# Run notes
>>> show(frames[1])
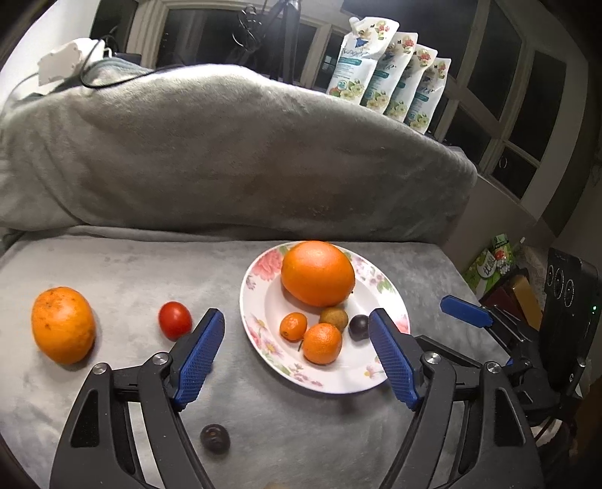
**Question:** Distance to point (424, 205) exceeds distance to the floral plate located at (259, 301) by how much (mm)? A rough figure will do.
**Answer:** 147

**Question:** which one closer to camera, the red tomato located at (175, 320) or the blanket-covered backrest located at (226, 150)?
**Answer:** red tomato

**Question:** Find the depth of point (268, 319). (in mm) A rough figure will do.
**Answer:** 207

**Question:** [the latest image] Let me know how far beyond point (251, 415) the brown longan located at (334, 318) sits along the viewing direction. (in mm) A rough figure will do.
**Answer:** 63

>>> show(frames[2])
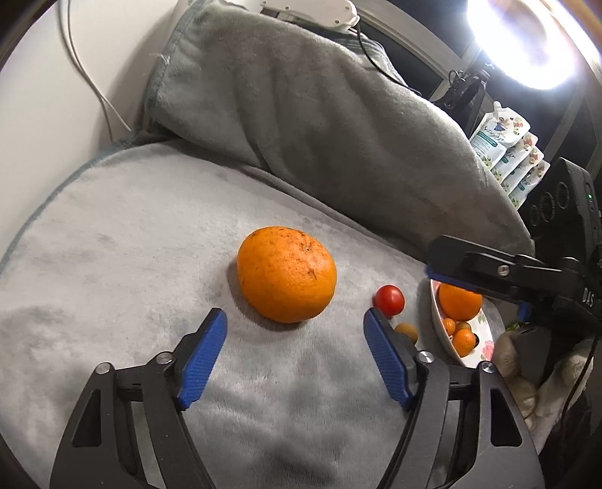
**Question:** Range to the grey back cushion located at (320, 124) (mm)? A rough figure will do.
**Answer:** 228

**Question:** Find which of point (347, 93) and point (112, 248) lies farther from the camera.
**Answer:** point (347, 93)

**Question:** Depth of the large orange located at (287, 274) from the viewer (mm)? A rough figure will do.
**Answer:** 138

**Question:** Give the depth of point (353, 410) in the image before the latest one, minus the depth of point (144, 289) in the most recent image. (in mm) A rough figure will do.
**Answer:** 39

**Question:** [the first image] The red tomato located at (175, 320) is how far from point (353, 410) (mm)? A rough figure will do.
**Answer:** 176

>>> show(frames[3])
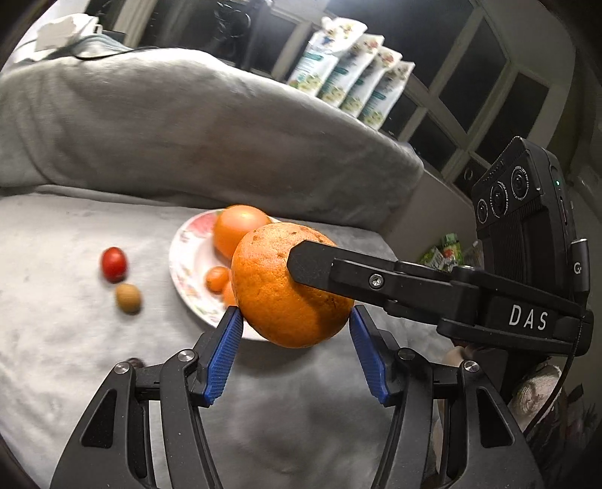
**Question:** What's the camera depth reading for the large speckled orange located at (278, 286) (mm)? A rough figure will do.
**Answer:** 103

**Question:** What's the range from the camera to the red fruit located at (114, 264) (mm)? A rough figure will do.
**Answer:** 167

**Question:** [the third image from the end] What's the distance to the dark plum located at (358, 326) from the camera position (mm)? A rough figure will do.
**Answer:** 219

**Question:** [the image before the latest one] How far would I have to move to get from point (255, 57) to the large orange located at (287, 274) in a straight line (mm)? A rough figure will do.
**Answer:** 230

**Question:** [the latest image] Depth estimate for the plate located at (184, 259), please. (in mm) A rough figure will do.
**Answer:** 211

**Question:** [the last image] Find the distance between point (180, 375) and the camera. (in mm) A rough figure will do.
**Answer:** 62

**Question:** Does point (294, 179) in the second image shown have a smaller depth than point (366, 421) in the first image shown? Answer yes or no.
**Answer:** no

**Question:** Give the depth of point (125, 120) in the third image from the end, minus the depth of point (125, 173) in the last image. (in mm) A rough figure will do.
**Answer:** -77

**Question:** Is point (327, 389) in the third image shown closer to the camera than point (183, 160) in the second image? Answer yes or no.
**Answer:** yes

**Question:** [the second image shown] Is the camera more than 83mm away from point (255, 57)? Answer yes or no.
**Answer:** yes

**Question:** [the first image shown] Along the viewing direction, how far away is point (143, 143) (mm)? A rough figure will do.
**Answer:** 177

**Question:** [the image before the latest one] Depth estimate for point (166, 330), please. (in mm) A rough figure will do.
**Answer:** 119

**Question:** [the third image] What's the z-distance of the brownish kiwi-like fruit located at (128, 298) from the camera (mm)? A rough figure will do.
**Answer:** 158

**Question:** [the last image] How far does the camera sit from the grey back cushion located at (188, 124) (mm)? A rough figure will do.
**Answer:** 220

